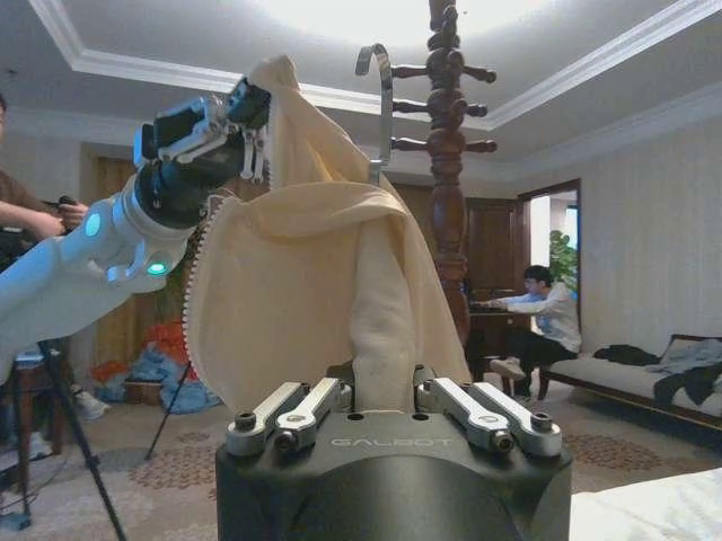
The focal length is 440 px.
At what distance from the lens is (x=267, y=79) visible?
0.267 meters

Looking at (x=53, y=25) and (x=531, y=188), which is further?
(x=531, y=188)

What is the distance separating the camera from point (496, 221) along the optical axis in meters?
5.183

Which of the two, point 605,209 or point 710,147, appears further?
point 605,209

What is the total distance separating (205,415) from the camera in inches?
129.09

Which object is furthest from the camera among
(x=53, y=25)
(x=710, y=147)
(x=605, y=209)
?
(x=605, y=209)

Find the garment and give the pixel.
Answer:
(306, 283)

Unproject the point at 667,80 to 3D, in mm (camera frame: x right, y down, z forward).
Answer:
(2251, -1391, 3156)

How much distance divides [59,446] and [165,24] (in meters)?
2.597

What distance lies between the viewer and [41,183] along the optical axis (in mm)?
3755

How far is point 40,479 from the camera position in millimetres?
2189

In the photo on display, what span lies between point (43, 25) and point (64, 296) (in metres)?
2.865

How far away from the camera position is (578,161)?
4498mm

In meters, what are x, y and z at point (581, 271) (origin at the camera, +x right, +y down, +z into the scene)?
(2.286, -0.018, 4.441)

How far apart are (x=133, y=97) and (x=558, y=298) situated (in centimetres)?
381.1

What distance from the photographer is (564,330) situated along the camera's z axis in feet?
12.266

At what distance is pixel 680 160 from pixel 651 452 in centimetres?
229.8

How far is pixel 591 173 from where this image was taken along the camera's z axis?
432.9 cm
